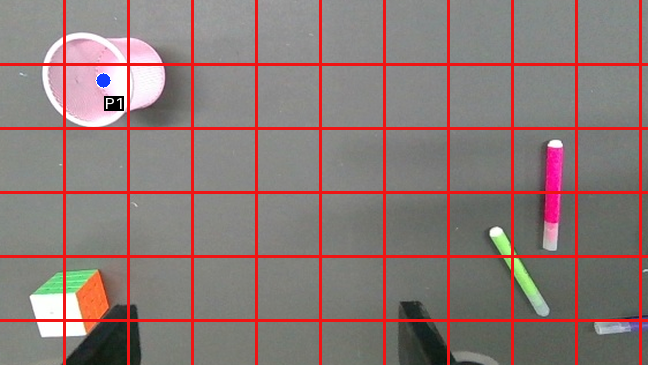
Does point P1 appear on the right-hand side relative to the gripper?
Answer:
No
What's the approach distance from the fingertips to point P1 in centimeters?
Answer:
35.9
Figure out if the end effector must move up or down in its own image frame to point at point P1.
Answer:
up
